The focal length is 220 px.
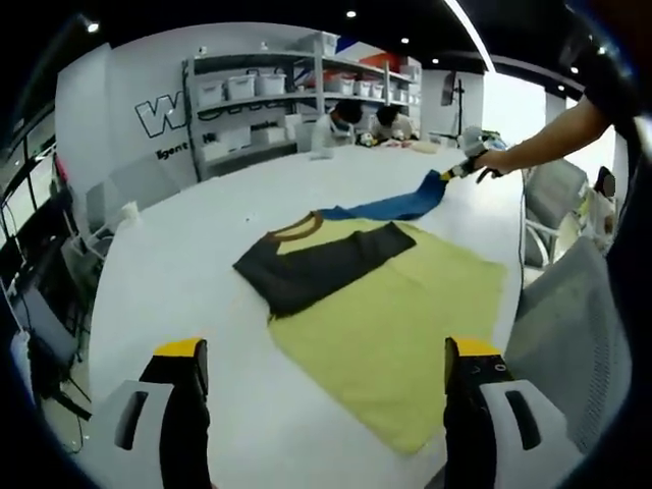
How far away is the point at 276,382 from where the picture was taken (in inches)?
7.90

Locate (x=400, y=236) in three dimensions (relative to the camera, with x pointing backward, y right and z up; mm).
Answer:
(-422, 143, 14)

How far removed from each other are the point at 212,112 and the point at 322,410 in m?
2.85

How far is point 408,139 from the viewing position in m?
1.72

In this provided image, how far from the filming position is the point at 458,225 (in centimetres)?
45.8

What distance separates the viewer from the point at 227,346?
0.775 feet

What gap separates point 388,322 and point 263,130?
2.50 m

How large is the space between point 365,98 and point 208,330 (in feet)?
11.41

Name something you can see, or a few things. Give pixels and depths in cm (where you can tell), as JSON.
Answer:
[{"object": "blue cloth", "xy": [392, 207], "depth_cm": 54.3}, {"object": "yellow-green sheet", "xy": [408, 326], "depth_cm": 25.5}, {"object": "wide white table", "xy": [183, 265], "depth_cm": 37.7}, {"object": "brown neck band", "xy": [315, 218]}]

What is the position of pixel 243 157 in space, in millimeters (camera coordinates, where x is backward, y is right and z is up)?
(-2381, -1068, 1069)

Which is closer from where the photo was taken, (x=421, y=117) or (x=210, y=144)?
(x=210, y=144)

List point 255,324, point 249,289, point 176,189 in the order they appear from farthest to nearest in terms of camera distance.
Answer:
point 176,189, point 249,289, point 255,324

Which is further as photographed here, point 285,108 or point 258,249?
point 285,108

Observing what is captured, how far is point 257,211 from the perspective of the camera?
0.56m

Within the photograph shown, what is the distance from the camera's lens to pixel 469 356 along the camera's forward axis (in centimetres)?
7.7

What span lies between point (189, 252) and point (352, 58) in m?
4.37

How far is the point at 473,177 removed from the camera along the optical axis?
2.638 ft

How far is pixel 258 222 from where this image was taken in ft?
1.66
